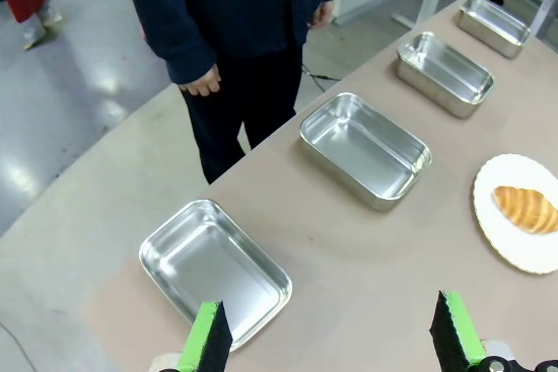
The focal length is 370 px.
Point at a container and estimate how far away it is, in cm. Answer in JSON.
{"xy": [371, 154], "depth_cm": 57.7}
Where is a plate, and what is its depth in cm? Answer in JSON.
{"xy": [536, 254], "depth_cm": 50.9}
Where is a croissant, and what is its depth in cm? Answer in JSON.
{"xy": [527, 209], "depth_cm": 52.3}
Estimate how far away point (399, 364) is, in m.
0.45
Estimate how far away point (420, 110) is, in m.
0.64
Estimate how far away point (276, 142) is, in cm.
58.6
